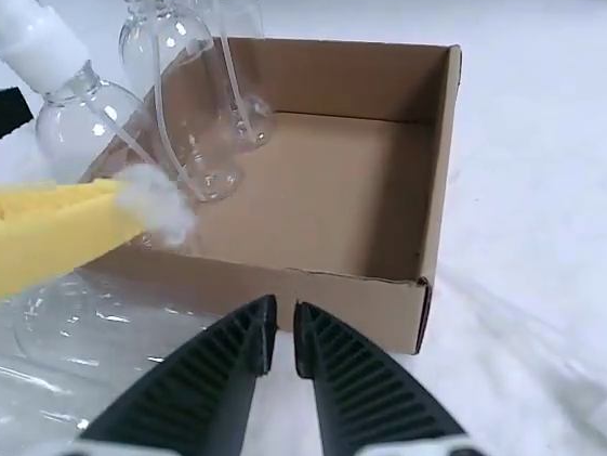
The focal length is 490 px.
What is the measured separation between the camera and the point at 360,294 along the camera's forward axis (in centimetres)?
17.5

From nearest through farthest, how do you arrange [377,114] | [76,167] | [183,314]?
[76,167]
[183,314]
[377,114]

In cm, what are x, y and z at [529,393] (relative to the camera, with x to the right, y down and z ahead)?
(9.2, 6.7, 19.7)

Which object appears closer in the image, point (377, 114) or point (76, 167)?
point (76, 167)

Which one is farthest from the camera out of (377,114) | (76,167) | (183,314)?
(377,114)

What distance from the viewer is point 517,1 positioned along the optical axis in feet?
1.254

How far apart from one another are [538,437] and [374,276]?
93 millimetres

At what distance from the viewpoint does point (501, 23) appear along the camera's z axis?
36.7 centimetres

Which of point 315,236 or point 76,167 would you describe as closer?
point 76,167

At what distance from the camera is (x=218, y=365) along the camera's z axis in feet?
0.344

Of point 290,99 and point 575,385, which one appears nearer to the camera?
point 575,385

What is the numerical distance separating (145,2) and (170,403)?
169 mm

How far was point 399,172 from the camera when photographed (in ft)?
0.907

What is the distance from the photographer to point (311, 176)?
0.922 ft

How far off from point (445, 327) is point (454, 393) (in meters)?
0.030

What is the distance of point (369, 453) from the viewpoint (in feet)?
0.252

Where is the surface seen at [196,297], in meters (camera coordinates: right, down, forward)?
(-0.047, 0.031, 0.215)

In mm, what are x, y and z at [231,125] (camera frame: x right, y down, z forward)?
(-43, -61, 292)

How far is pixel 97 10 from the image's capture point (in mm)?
438

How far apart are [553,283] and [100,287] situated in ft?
0.712

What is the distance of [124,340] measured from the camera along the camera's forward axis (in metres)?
0.229

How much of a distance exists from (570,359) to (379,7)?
308 mm

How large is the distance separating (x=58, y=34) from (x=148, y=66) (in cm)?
6.7
